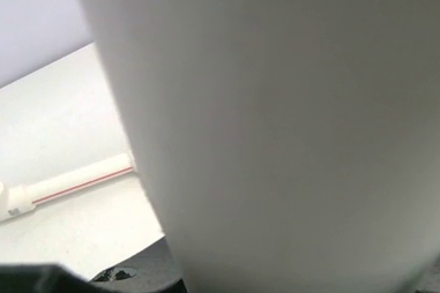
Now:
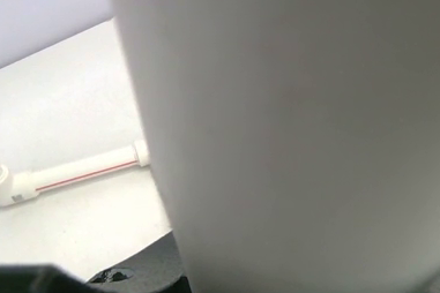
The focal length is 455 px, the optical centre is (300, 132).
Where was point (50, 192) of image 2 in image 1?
[46, 203]
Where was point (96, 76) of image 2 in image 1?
[89, 86]
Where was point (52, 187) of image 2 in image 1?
[48, 199]
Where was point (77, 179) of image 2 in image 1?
[73, 190]
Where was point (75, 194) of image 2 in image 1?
[72, 205]
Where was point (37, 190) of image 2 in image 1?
[34, 203]
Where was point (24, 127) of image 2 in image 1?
[19, 141]
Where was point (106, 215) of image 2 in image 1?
[103, 225]
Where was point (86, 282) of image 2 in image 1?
on the gripper
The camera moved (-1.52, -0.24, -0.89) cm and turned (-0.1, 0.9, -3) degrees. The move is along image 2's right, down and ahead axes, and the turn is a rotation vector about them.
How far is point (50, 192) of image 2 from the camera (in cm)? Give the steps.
Match in image 1: (46, 203)
Lens distortion: small
Corrected for the turn = (46, 203) rotated by (0.1, -0.9, 3) degrees = (33, 189)
Parallax in x = 33 - 50 = -17 px
Pixels from centre = 33 - 300 = -267 px
Depth = (focal length * move right - pixels from centre * move ahead) / parallax = (455 * (-1.52) - (-267) * (-0.89)) / (-17) = (-691.6 - 237.63) / (-17) = -929.23 / (-17) = 54.7 cm
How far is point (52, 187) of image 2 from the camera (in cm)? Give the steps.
Match in image 1: (48, 199)
Lens distortion: small
Corrected for the turn = (48, 199) rotated by (0.1, -0.9, 3) degrees = (35, 185)
Parallax in x = 35 - 52 = -17 px
Pixels from centre = 35 - 300 = -265 px
Depth = (focal length * move right - pixels from centre * move ahead) / parallax = (455 * (-1.52) - (-265) * (-0.89)) / (-17) = (-691.6 - 235.85) / (-17) = -927.45 / (-17) = 54.6 cm
